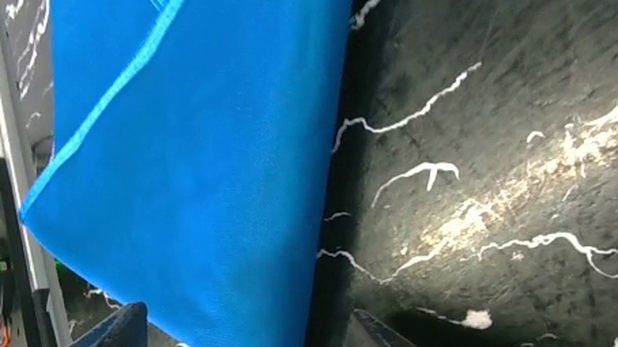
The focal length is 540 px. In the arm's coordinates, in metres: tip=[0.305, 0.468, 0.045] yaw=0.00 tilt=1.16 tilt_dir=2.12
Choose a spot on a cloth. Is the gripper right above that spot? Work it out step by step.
Cloth: pixel (203, 23)
Spot straight below the gripper: (282, 312)
Offset right in the image ≈ -0.041 m
Offset up in the image ≈ 0.103 m
Image right, in the arm's axes = (cos(yaw), sin(yaw)) = (cos(0.00), sin(0.00)) = (1.000, 0.000)
Image up, in the arm's axes = (-sin(yaw), cos(yaw)) = (0.000, 1.000)
Move = offset right · image right + offset up · image up = -0.041 · (1.000, 0.000) + 0.103 · (0.000, 1.000) = (-0.041, 0.103) m
New position = tip + move = (0.305, 0.468) + (-0.041, 0.103) = (0.264, 0.571) m
Distance to move = √((-0.041)² + 0.103²) = 0.111 m
Lined up (within 0.02 m)? 0.111 ≥ 0.02, so no
